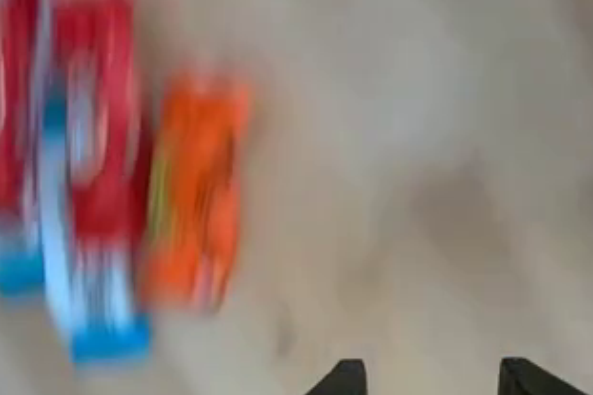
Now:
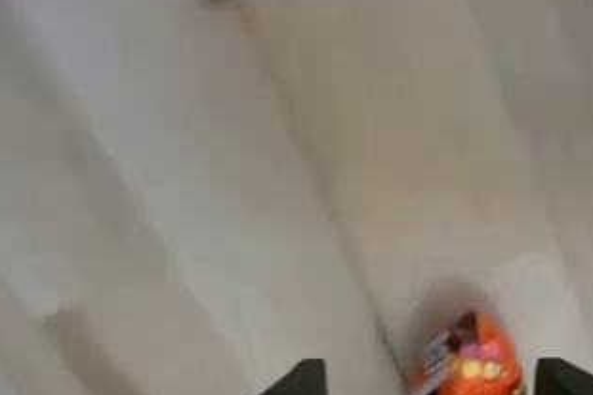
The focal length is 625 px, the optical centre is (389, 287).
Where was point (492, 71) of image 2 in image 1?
[445, 392]
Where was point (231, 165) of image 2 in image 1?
out of view
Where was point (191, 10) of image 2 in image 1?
[266, 356]
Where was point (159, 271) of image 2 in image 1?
out of view
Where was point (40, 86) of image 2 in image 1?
[180, 393]
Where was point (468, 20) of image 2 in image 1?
[427, 364]
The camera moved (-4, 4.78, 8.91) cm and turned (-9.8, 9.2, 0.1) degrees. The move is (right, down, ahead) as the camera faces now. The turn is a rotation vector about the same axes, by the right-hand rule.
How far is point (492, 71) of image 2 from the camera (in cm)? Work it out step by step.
Match in image 1: (445, 392)
Lens distortion: small
With the camera's turn undone = (445, 392) rotated by (9.8, -9.2, -0.1) degrees = (344, 284)
Shift in y = 284 - 71 = 213 px
Pixels from centre = 284 - 287 = -3 px
Depth = (focal length * move down - pixels from centre * move ahead) / shift = (625 * 4.78 - (-3) * 8.91) / 213 = (2987.5 - (-26.73)) / 213 = 3014.23 / 213 = 14.2 cm
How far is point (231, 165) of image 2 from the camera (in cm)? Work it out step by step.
Match in image 1: out of view, so can't triangulate
Depth by eye: about 15.1 cm
